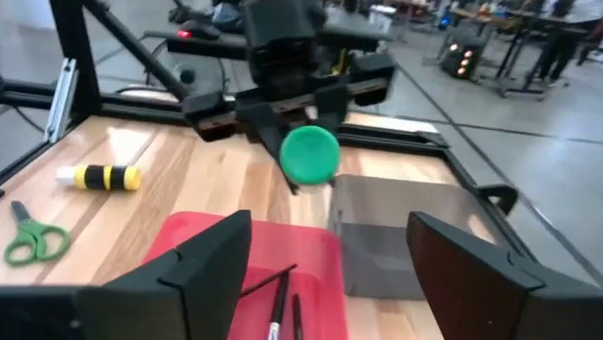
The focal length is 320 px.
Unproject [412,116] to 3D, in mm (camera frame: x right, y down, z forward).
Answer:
(1105, -531, 3168)

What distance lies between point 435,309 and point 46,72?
342.8cm

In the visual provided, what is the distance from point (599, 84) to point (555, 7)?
2529mm

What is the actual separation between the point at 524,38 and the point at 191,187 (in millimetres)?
5083

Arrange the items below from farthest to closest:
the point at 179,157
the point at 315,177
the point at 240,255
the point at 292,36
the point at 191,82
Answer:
1. the point at 191,82
2. the point at 179,157
3. the point at 292,36
4. the point at 315,177
5. the point at 240,255

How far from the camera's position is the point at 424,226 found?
0.091m

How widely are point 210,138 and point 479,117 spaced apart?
12.281ft

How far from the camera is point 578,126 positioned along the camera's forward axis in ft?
11.985

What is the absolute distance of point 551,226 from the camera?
6.621 feet

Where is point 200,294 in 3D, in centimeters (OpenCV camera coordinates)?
(-2.2, 2.7, 6.7)

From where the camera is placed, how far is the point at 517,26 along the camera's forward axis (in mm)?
4091

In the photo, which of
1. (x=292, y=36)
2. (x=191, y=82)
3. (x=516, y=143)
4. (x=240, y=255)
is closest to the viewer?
(x=240, y=255)

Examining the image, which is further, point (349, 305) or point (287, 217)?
point (287, 217)

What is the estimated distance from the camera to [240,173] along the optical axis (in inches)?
21.02

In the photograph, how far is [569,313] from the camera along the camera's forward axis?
0.049m

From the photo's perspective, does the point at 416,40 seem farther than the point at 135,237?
Yes

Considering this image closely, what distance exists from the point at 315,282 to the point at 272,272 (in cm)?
5.2

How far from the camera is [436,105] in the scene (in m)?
3.540

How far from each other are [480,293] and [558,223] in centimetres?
258.3

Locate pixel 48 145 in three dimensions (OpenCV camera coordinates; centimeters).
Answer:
(-41.6, -4.1, 51.5)

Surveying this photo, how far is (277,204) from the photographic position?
482 millimetres

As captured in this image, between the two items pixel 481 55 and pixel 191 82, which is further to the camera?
pixel 481 55

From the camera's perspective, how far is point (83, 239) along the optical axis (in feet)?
1.232
